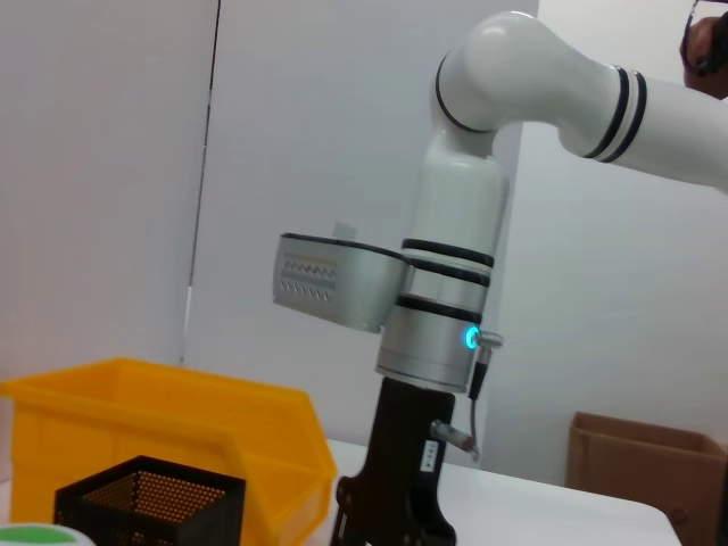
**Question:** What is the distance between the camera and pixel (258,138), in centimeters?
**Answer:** 89.0 centimeters

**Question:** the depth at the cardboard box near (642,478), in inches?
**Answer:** 89.8 inches

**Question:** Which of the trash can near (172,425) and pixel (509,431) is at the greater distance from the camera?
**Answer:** pixel (509,431)

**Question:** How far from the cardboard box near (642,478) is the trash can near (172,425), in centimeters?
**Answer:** 218.2 centimeters

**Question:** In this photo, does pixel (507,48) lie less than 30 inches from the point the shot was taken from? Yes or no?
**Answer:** yes

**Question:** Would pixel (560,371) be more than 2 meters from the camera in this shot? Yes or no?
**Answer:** yes

